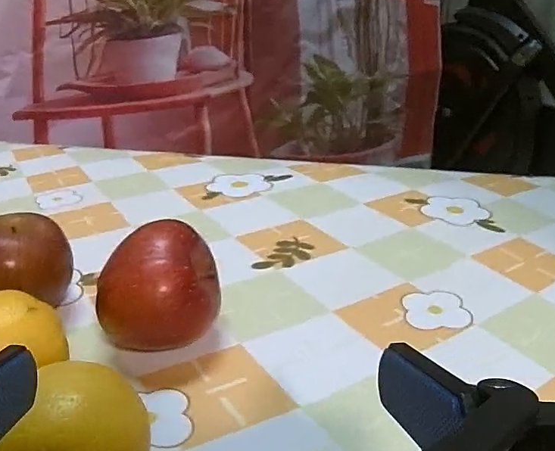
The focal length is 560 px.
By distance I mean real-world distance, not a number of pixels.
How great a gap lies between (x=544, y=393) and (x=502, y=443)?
0.193 metres

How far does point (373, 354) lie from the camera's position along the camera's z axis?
27.3 cm

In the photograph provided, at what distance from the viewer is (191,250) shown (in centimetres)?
26.4

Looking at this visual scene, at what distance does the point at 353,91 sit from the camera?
1224mm

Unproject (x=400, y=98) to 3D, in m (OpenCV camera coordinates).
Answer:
(0.295, -0.295, 1.292)

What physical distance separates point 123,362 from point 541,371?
0.208m

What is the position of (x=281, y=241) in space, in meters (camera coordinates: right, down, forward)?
(0.003, 0.011, 0.384)

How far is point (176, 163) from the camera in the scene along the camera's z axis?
536 millimetres

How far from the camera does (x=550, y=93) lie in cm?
116.6

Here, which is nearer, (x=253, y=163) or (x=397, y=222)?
(x=397, y=222)

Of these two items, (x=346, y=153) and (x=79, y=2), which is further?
(x=346, y=153)

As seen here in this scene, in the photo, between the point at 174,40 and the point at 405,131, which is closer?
the point at 174,40

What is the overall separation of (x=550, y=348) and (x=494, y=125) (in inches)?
45.81

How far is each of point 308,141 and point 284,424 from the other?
1.026 metres

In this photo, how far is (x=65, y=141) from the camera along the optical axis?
96.2cm

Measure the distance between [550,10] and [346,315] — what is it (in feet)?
4.700

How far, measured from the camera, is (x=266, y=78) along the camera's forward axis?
3.649ft

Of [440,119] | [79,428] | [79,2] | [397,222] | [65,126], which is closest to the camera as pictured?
[79,428]

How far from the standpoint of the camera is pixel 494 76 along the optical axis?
123.7 cm

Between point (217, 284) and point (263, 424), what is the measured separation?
74 mm

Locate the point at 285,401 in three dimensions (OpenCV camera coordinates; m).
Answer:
(0.004, 0.078, 0.244)

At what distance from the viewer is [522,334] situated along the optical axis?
0.280 m

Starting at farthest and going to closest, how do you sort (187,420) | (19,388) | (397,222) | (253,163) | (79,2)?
(79,2), (253,163), (397,222), (187,420), (19,388)
